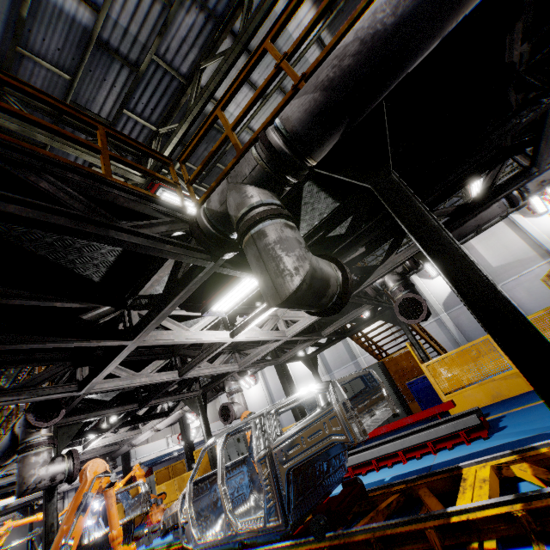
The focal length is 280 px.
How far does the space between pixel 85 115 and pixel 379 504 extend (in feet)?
21.6

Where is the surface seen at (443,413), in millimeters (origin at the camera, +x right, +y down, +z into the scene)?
(5312, 4388, 8695)

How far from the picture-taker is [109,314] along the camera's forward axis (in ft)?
13.6

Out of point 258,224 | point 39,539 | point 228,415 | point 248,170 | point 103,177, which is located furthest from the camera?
point 39,539

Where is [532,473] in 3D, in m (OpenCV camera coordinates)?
(2.69, 2.07, 2.88)

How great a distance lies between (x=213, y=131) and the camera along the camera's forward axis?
26.1 ft

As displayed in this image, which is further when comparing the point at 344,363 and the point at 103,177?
the point at 344,363

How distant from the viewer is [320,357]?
28000 mm

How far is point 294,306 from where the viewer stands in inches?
81.8

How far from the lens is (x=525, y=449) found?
10.7 ft

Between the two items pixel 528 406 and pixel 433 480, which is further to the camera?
pixel 528 406

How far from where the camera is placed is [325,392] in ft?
11.2

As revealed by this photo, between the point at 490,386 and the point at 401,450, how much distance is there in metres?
3.50

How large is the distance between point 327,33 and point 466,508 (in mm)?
9441

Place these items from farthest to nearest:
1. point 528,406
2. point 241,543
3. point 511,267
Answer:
1. point 511,267
2. point 528,406
3. point 241,543

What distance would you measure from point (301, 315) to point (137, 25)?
719 cm

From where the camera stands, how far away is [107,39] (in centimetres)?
557

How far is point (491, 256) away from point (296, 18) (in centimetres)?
2186

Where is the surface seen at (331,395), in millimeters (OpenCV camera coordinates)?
(684, 1467, 3342)

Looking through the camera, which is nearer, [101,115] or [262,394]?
[101,115]

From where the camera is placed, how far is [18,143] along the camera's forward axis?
2447 mm

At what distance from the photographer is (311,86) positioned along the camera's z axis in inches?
80.3

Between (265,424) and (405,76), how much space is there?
14.0ft
